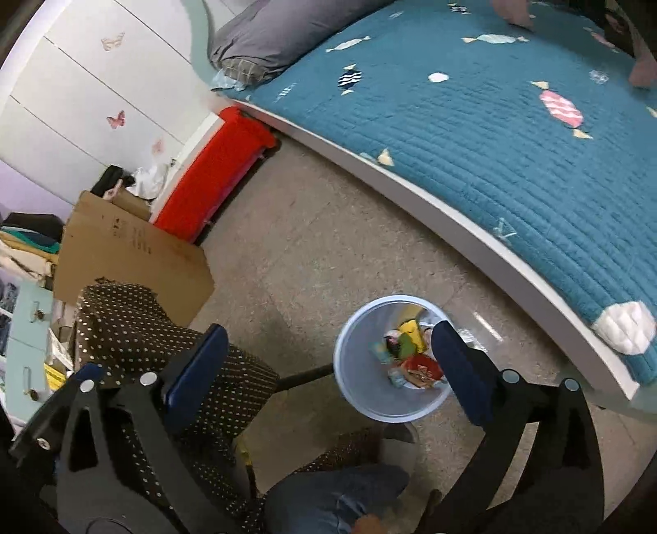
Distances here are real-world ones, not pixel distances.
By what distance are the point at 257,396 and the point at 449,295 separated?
55.6 centimetres

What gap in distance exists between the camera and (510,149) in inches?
10.58

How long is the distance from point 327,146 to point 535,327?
716mm

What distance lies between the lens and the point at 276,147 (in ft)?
4.470

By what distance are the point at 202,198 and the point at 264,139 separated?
1.521 ft

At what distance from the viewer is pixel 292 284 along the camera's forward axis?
3.124ft

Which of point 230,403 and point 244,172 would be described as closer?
point 230,403

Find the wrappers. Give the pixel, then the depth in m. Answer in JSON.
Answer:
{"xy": [411, 362], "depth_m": 0.576}

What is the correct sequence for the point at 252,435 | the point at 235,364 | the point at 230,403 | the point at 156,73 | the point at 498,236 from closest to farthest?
the point at 498,236 < the point at 230,403 < the point at 235,364 < the point at 252,435 < the point at 156,73

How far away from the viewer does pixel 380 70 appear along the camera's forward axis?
19.36 inches

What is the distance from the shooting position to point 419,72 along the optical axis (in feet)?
1.386

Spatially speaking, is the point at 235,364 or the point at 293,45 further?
the point at 293,45

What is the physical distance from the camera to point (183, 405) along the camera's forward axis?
0.209 feet

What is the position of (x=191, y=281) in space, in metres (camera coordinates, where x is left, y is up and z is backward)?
(0.676, -0.140, -1.091)

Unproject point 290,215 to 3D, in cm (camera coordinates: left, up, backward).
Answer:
(17.3, 16.6, -109.1)

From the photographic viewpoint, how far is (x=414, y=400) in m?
0.493

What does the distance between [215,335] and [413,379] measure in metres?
0.617

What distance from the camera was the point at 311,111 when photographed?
1.853 feet
